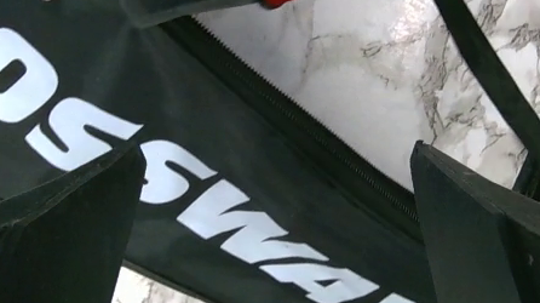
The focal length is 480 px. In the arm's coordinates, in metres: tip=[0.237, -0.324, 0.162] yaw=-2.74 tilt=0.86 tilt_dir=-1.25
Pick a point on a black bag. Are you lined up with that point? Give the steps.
Black bag: at (264, 218)
Going straight down, the gripper lands at: (265, 124)
Offset right in the picture ~ -0.002 m
Offset up in the picture ~ -0.053 m
Picture right, in the arm's axes = (cos(yaw), sin(yaw)) = (cos(-2.74), sin(-2.74)) = (-0.920, -0.391)
Picture up, in the arm's axes = (-sin(yaw), cos(yaw)) = (0.391, -0.920)
Move = offset right * picture right + offset up * picture up = -0.002 * (-0.920, -0.391) + (-0.053) * (0.391, -0.920) = (-0.019, 0.050) m
Goal = tip + move = (0.237, -0.324) + (-0.019, 0.050) = (0.218, -0.274) m
Length of the move = sqrt((-0.019)**2 + 0.050**2) = 0.053 m
Lined up (within 0.02 m)? 0.053 >= 0.02, so no
